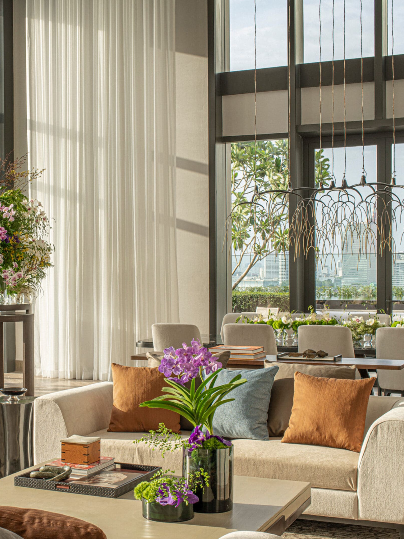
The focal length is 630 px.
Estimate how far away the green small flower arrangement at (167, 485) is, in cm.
221.3
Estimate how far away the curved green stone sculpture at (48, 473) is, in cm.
260.4
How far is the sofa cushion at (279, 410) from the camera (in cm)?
349.4
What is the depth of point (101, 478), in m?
2.607
